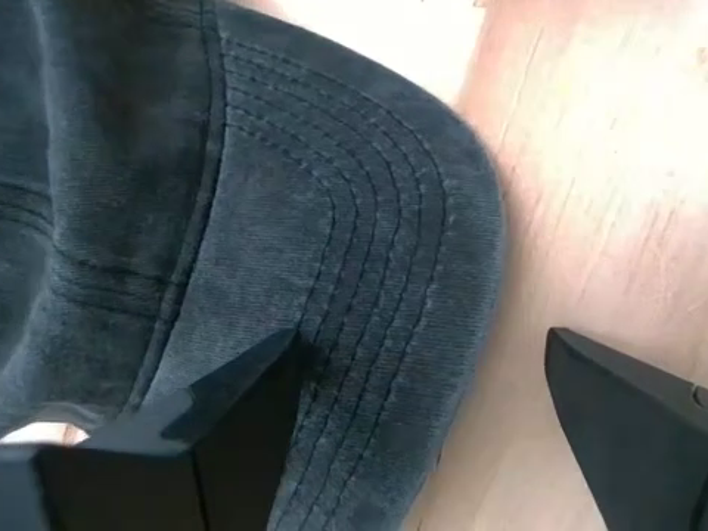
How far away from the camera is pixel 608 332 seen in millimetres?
100

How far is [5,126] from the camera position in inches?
5.82

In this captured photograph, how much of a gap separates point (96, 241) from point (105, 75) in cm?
4.2

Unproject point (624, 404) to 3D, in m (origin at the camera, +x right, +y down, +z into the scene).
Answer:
(0.044, 0.023, 0.074)

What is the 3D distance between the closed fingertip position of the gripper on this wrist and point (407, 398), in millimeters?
13

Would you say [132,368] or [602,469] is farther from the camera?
[132,368]

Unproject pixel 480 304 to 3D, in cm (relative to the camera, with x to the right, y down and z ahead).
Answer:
(2.9, 0.9, 10.8)

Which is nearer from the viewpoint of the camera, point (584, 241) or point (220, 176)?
point (584, 241)

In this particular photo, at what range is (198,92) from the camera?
12.8 centimetres

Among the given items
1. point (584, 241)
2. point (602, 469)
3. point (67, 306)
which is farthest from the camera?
point (67, 306)

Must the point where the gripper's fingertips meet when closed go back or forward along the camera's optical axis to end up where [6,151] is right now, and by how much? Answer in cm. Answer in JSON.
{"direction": "forward", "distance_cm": 4.0}

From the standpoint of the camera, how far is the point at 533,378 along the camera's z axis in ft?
0.356

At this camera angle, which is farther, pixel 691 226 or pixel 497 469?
pixel 497 469

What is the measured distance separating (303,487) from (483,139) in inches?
3.81

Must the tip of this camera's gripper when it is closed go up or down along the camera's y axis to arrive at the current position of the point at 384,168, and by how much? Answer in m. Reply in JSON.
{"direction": "up", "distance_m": 0.043}

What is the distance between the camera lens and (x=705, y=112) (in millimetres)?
91

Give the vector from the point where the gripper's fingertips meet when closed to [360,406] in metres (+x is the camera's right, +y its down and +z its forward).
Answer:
(-0.015, 0.014, 0.005)

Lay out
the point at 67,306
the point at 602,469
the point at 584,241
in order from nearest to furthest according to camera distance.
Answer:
the point at 602,469 < the point at 584,241 < the point at 67,306

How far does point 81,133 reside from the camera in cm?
12.4

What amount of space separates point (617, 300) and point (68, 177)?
0.443 feet

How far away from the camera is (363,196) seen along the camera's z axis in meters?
0.114

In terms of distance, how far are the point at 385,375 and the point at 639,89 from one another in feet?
0.277

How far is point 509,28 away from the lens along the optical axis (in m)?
0.115

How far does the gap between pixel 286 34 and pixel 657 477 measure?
0.124 meters

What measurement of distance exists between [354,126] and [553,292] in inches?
2.41

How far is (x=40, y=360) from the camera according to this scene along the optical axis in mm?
126

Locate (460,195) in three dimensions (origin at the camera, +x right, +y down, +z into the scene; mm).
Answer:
(25, -16, 110)
